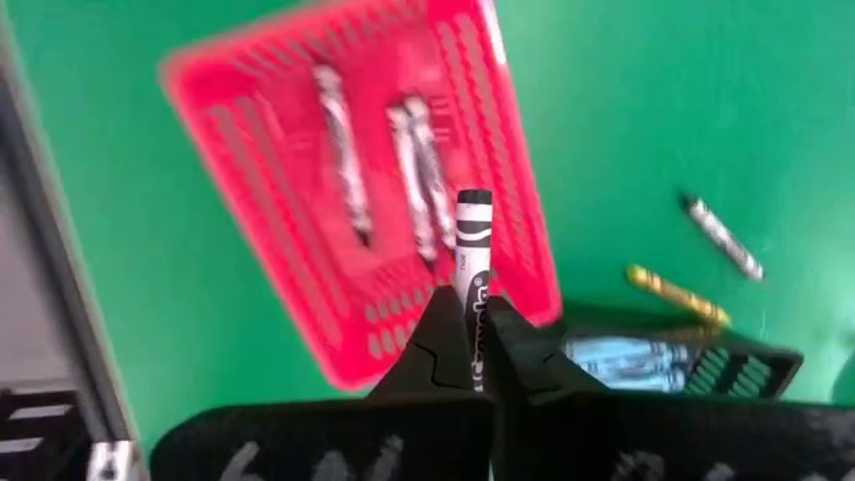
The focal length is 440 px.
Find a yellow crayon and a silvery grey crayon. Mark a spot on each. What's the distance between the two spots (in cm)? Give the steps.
Yellow crayon: pixel (645, 279), depth ≈ 26.2 cm
Silvery grey crayon: pixel (327, 79), depth ≈ 20.2 cm
Difference in the image plane ≈ 20.4 cm
Depth difference = 26.2 − 20.2 = 6.0 cm
Straight-line distance = √(difference in the image plane² + depth difference²) = √(20.4² + 6.0²) = 21.3 cm
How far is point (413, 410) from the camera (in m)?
0.036
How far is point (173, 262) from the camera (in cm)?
21.6
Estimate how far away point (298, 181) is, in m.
0.220
